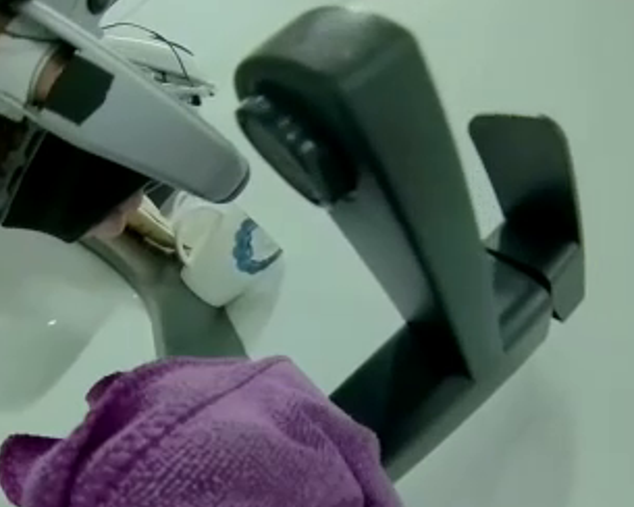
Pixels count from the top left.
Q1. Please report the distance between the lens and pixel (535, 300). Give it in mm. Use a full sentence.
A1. From the viewpoint of this photo, pixel (535, 300) is 106 mm away.

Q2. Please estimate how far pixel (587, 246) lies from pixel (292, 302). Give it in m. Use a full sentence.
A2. The distance of pixel (587, 246) from pixel (292, 302) is about 0.245 m.

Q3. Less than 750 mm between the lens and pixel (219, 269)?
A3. Yes.

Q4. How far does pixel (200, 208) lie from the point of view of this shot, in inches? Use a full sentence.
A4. In camera coordinates, pixel (200, 208) has a depth of 12.5 in.

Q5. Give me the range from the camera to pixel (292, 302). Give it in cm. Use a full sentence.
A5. The camera sees pixel (292, 302) at a depth of 29.9 cm.

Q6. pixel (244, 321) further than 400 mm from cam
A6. No.

